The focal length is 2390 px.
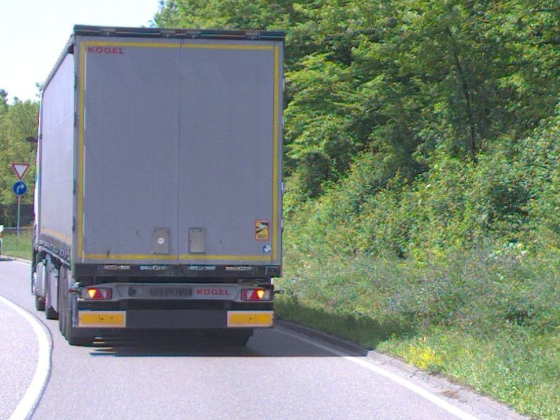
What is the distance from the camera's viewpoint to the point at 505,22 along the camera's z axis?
44.6 metres

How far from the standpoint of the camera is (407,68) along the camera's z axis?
169ft

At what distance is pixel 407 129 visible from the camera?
173 ft

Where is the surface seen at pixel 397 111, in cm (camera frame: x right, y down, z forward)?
(297, -249, 6047)

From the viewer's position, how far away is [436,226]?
46442mm

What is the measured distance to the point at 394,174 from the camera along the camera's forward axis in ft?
172

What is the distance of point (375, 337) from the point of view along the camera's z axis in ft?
103

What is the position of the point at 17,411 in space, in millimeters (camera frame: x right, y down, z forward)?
(-2193, 1670, 20003)

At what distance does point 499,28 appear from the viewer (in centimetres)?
4463

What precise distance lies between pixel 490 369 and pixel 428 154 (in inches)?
1156

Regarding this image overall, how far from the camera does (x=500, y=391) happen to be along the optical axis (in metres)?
21.5

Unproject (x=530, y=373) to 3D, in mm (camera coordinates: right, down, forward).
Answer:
(2203, 1434, 20935)

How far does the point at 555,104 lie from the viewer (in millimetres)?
41901

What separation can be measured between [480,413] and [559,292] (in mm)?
8538
